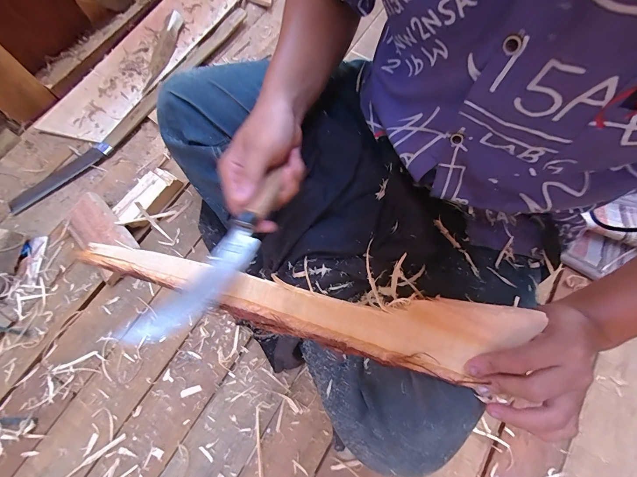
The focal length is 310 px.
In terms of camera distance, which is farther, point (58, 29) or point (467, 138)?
point (58, 29)

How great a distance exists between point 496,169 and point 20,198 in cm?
77.2

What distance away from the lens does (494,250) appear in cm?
33.2

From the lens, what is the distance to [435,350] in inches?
10.23

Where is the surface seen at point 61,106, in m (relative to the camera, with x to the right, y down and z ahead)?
(-0.511, -0.262, 0.609)

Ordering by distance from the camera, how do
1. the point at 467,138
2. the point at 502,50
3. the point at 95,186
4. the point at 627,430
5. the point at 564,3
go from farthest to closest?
the point at 95,186, the point at 627,430, the point at 467,138, the point at 502,50, the point at 564,3

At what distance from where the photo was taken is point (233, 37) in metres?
0.68

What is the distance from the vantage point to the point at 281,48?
32.6 centimetres

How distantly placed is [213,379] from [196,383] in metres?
0.03

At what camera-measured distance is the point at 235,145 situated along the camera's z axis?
0.900 feet

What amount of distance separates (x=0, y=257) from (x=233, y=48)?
0.59 m

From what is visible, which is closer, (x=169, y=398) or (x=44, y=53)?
(x=169, y=398)

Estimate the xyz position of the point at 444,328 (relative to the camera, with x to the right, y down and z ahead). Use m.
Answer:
(0.105, 0.076, 0.257)

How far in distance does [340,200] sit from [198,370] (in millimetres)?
349

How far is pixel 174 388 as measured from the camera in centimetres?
46.9

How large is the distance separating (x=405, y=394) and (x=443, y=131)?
24.3cm

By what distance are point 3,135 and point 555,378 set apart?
3.036 ft

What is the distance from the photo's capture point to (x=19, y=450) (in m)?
0.44

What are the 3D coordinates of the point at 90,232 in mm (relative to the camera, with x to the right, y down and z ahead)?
(-387, -11, 520)

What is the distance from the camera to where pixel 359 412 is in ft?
0.84

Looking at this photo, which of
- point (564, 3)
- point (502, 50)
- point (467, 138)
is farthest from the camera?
point (467, 138)

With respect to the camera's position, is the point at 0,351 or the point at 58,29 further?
the point at 58,29

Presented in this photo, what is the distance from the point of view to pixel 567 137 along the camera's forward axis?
0.22 metres
